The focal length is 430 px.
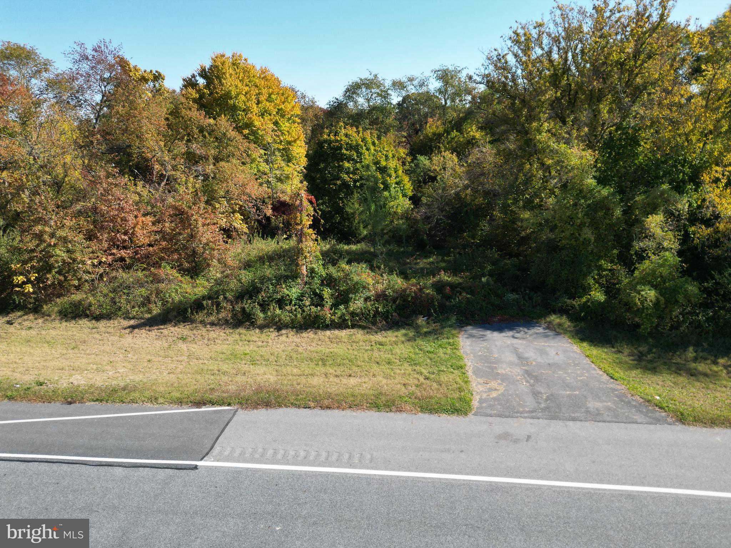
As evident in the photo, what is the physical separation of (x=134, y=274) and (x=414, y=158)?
2178 centimetres

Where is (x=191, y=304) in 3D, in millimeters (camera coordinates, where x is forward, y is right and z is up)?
(12805, -5178, -910)

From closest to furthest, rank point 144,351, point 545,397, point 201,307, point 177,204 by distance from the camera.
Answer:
1. point 545,397
2. point 144,351
3. point 201,307
4. point 177,204

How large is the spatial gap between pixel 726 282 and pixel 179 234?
16.5 metres

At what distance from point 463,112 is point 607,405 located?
83.2ft

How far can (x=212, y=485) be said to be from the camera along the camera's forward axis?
5.39 metres

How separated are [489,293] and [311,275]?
556 centimetres

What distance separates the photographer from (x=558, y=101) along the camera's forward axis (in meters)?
16.1

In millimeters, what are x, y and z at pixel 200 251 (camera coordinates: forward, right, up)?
(15383, -5901, 799)

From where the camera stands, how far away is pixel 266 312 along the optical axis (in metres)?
12.3

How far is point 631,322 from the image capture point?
448 inches

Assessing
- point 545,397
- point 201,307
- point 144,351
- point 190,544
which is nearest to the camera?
point 190,544

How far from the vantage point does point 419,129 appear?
35406mm

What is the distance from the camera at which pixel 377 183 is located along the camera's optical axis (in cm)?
1830

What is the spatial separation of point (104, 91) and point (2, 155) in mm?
6337

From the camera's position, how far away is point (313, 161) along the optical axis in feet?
83.9

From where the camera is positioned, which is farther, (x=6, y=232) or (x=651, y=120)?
(x=6, y=232)

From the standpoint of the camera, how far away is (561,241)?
1309cm

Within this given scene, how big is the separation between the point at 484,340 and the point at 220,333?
7.02 meters

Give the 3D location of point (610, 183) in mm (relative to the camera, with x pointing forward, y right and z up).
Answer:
(13445, 7683, 2844)

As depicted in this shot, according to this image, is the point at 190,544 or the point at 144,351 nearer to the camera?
the point at 190,544

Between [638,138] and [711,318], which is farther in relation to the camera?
[638,138]

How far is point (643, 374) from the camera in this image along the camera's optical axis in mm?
8984
